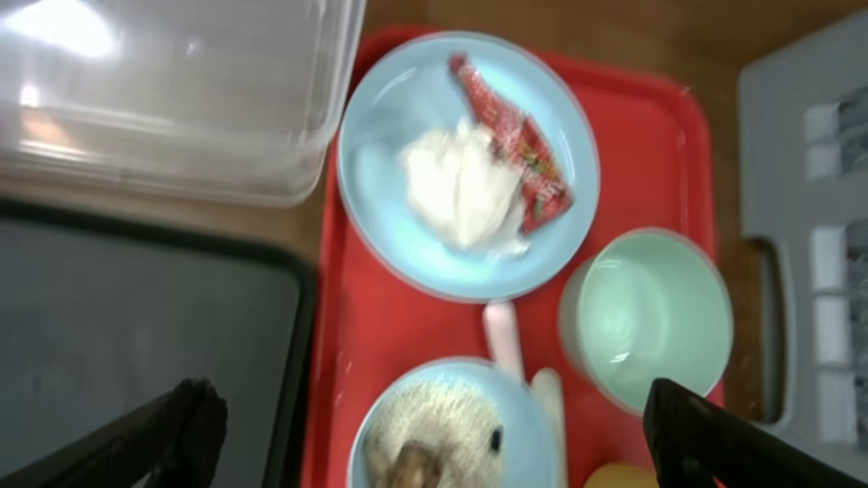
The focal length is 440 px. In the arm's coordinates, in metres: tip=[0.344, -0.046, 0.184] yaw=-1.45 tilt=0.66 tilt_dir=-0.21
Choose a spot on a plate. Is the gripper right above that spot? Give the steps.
Plate: at (408, 100)
Going straight down, the gripper lands at: (358, 347)
Gap right in the picture ≈ 0.027 m
Gap up in the picture ≈ 0.166 m
Picture right, in the arm's axes = (cos(yaw), sin(yaw)) = (cos(-1.45), sin(-1.45)) = (0.121, -0.993)
Picture up, in the arm's axes = (-sin(yaw), cos(yaw)) = (0.993, 0.121)
Move = gap right * picture right + gap up * picture up = 0.027 * (0.121, -0.993) + 0.166 * (0.993, 0.121) = (0.168, -0.007) m
Goal = tip + move = (0.344, -0.046) + (0.168, -0.007) = (0.512, -0.053) m
Distance to move = sqrt(0.168^2 + (-0.007)^2) = 0.168 m
Lined up (within 0.02 m)? 0.168 >= 0.02, so no
